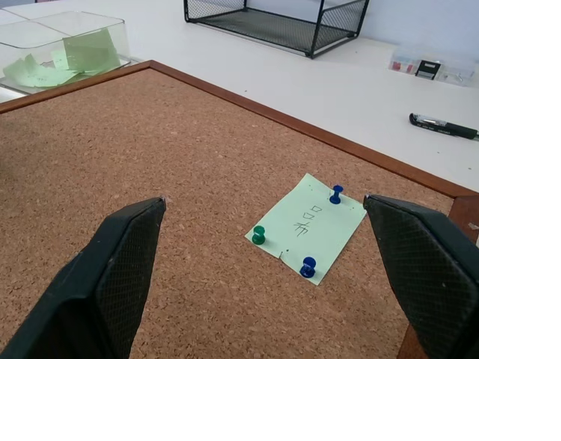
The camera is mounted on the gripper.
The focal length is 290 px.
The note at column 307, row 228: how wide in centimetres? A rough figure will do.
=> around 5 cm
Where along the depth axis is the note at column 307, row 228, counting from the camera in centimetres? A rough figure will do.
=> around 19 cm
